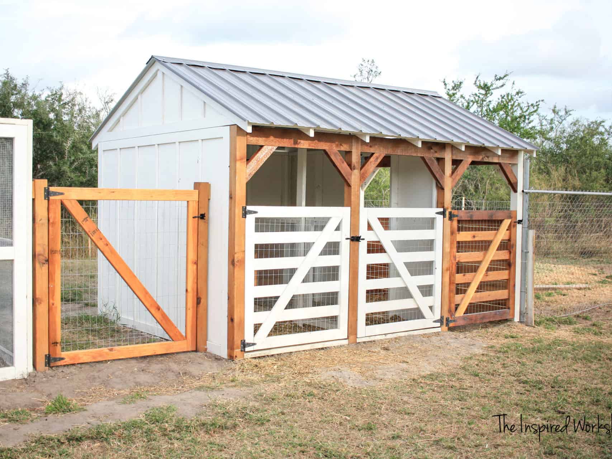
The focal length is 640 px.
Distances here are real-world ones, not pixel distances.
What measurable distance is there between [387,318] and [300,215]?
8.37 feet

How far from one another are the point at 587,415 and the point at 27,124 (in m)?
5.21

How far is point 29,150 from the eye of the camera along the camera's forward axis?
5572 millimetres

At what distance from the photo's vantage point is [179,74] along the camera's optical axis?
705 centimetres

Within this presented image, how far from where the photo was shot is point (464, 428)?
186 inches

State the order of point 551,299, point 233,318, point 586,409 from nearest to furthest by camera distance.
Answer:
point 586,409 → point 233,318 → point 551,299

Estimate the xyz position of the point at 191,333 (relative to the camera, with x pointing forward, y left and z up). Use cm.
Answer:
(670, 120, -109)

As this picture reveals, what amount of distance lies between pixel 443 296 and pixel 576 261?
14.2 feet

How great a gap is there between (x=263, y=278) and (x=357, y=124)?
2.36 m

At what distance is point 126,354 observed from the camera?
623cm

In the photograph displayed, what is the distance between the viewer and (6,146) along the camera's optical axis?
17.9ft

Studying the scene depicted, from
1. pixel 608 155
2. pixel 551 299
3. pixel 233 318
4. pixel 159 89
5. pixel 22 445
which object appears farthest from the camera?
pixel 608 155

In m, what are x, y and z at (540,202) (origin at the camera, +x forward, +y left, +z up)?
(13.07, -4.73, 0.55)

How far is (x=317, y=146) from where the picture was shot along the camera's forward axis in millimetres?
6953

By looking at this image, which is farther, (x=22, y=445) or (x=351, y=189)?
(x=351, y=189)

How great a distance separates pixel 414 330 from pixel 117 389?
154 inches

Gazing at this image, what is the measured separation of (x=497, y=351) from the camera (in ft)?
24.1

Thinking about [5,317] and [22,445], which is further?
[5,317]

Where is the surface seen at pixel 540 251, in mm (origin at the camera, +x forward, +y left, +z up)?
(11197, -4061, -382)

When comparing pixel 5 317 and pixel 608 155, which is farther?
pixel 608 155

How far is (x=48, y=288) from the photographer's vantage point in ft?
18.9

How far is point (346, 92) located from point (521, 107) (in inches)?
459

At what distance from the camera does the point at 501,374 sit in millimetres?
6335
